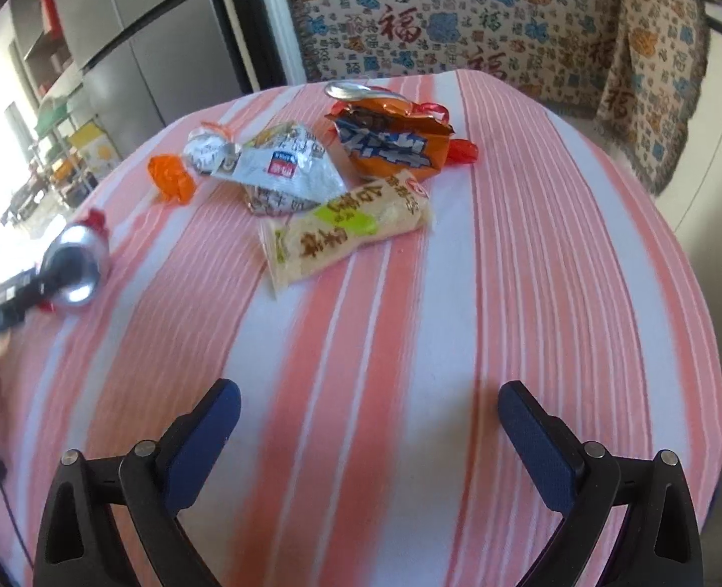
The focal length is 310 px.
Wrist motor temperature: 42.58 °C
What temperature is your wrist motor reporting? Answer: My wrist motor is reporting 42.58 °C.
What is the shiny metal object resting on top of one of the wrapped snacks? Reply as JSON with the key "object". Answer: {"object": "spoon"}
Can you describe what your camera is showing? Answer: Several wrapped snacks and a spoon lie on a table with a pink and white striped cover, with two gripper fingers in the foreground and a patterned cloth behind.
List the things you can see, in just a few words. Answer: Wrapped snacks, spoon, can, striped tablecloth, patterned cloth, gripper fingers
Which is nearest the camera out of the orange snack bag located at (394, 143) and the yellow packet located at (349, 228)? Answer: yellow packet
